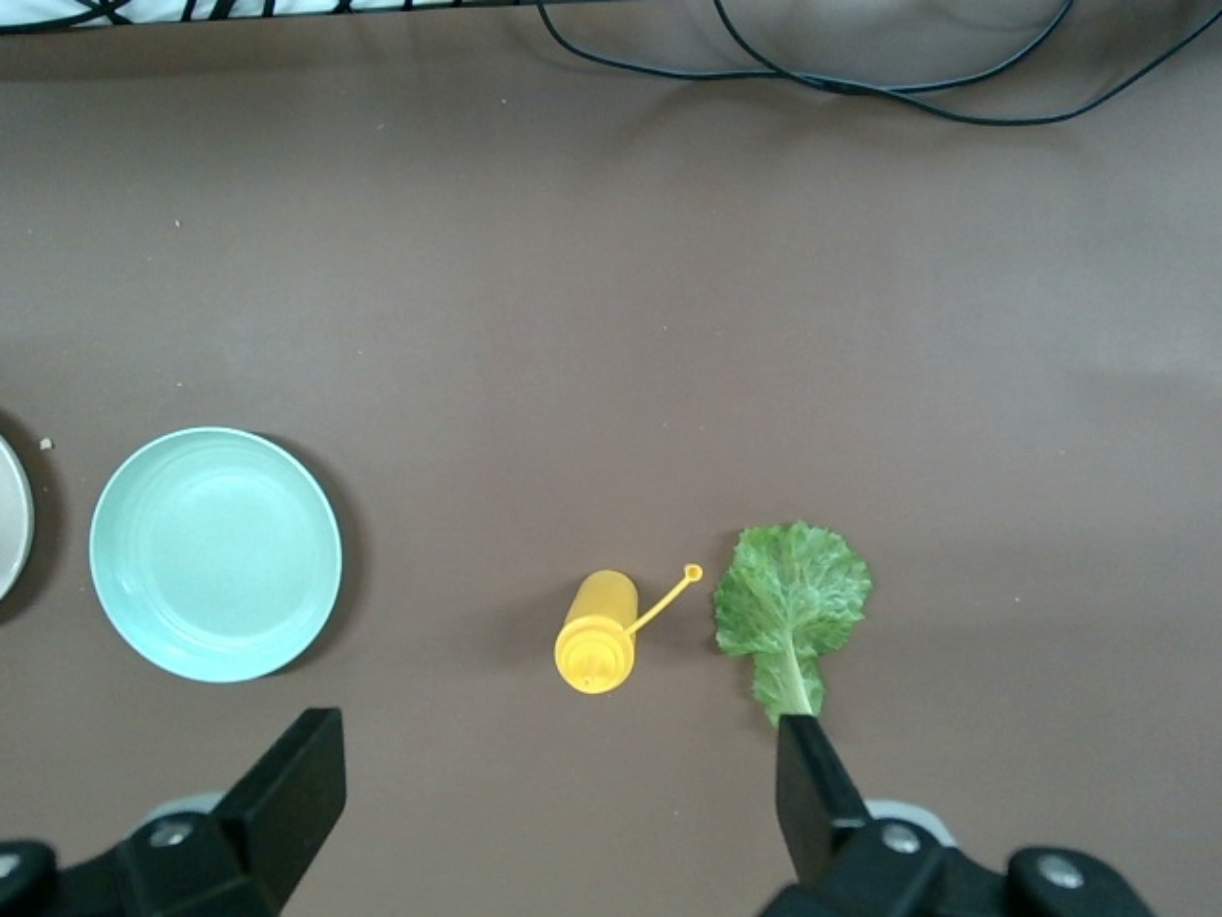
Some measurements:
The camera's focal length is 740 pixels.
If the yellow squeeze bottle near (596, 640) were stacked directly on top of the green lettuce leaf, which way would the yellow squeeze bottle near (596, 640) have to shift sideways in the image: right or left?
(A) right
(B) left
(A) right
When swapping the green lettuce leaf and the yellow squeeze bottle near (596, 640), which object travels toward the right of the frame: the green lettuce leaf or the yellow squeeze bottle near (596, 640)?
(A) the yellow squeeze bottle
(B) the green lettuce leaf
(A) the yellow squeeze bottle
